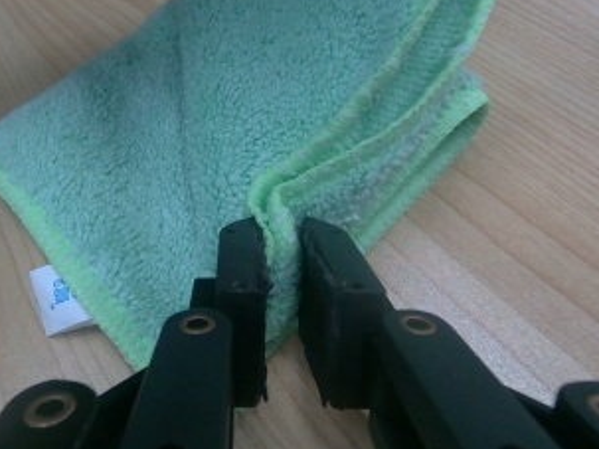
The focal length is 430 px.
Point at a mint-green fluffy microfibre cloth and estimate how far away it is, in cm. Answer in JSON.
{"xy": [281, 107], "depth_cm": 11.5}
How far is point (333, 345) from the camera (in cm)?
7.4
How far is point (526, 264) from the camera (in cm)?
10.7
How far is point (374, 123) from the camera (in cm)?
10.6
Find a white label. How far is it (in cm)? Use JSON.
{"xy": [64, 315], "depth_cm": 12.7}
